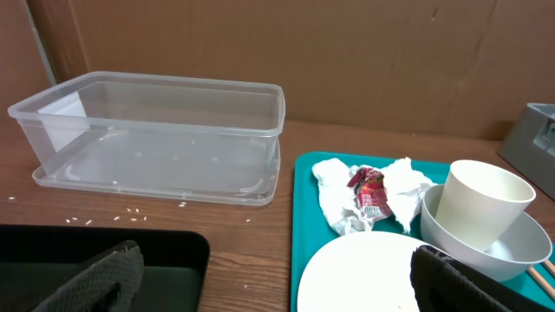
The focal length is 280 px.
For someone facing the lens head-on, which arm, left or right, would have to reach across their body to touch the red wrapper?
A) left B) right

B)

Between the red wrapper and the image centre, which has the smaller pixel x-coordinate, the object or the centre?
A) the centre B) the object

A)

